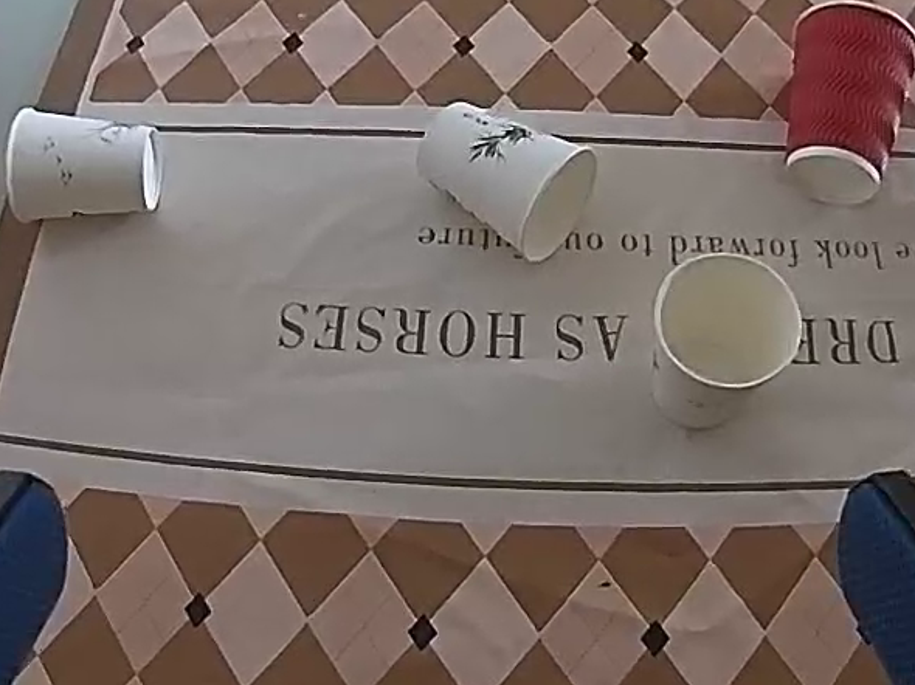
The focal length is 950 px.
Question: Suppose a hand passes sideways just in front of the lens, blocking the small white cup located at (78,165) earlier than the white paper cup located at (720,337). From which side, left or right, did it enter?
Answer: left

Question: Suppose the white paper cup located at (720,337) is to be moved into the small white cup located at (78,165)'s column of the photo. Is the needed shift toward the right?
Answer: no

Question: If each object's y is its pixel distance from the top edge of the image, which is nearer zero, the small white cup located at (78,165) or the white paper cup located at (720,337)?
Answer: the small white cup

